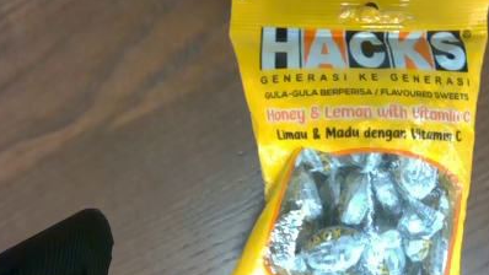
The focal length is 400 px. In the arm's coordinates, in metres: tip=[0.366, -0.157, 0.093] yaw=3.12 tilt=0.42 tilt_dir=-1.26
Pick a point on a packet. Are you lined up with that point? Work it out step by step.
Packet: pixel (359, 47)
Going straight down, the gripper lands at: (322, 174)
Error right in the picture ≈ 0.015 m
Error up in the picture ≈ 0.052 m
Picture right, in the arm's axes = (cos(yaw), sin(yaw)) = (cos(3.12), sin(3.12)) = (-1.000, 0.022)
Picture up, in the arm's axes = (-sin(yaw), cos(yaw)) = (-0.022, -1.000)
Move = error right * picture right + error up * picture up = 0.015 * (-1.000, 0.022) + 0.052 * (-0.022, -1.000) = (-0.016, -0.052) m
Target = tip + move = (0.366, -0.157) + (-0.016, -0.052) = (0.350, -0.209) m
Length of the move = sqrt((-0.016)^2 + (-0.052)^2) = 0.054 m
Lined up (within 0.02 m)? 0.054 >= 0.02, so no
